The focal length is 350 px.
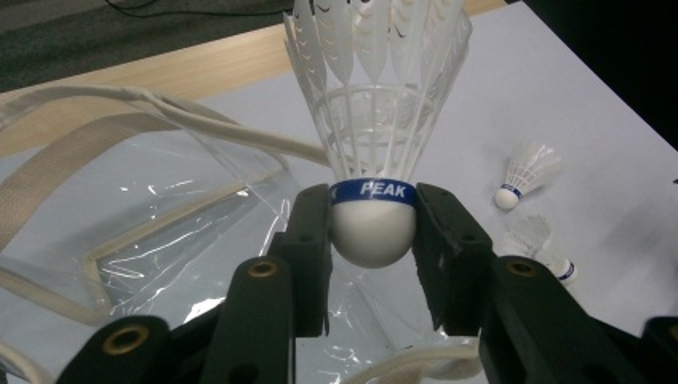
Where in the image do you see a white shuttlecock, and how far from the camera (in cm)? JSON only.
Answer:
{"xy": [376, 120], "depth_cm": 9.2}

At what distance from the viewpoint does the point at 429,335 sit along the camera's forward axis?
1.105 feet

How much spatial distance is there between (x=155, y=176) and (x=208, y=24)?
119.9cm

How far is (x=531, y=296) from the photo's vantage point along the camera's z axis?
0.063 meters

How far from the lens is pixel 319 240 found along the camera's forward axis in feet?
0.248

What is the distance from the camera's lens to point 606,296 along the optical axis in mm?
388

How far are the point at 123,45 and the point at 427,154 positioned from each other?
49.64 inches

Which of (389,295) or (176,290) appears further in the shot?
(389,295)

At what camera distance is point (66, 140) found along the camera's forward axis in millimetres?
242

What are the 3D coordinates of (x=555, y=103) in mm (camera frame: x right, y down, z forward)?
(320, -131, 510)

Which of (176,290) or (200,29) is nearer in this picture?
(176,290)

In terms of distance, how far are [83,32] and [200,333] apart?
5.063 ft

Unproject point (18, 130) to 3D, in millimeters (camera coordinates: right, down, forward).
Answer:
(-330, -63, 354)

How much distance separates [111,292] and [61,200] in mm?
106

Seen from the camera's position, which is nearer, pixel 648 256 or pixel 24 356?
pixel 24 356

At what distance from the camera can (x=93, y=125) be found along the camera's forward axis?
24.3cm

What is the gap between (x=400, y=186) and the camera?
95 mm

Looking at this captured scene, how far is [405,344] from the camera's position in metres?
0.329
